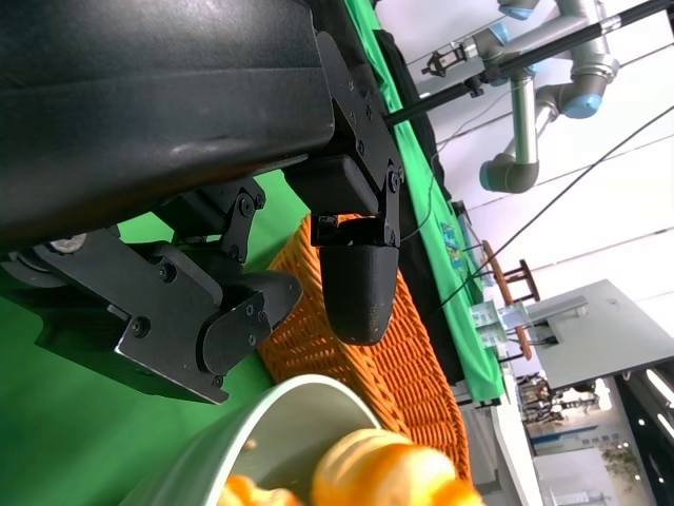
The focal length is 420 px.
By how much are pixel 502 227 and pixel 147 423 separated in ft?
6.67

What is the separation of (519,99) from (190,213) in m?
1.42

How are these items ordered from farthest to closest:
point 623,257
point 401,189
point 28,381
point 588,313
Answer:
point 623,257, point 588,313, point 401,189, point 28,381

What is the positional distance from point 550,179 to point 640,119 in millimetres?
418

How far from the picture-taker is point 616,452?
4.47m

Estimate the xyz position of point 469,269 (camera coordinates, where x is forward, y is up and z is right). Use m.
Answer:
(1.227, -0.046, 0.373)

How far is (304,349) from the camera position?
0.917ft

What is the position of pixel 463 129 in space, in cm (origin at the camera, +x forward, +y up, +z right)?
(186.7, 56.6, 54.5)

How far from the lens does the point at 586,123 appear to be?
1.77 m

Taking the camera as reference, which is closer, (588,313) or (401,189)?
(401,189)

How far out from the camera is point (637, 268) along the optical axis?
1.86 metres

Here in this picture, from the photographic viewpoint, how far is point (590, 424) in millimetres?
4543

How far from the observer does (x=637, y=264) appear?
1.85 m

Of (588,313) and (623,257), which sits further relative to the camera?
(623,257)

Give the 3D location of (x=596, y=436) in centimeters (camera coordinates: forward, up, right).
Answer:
(452.7, -204.0, 281.6)

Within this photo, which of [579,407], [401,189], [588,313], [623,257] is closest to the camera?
[401,189]

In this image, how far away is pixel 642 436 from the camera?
4577 mm

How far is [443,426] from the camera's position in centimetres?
42.5

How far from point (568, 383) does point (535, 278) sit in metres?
0.89

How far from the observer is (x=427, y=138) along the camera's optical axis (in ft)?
4.01

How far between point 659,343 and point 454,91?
3.082 feet

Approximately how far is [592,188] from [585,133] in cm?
24.8

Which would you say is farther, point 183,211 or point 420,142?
point 420,142
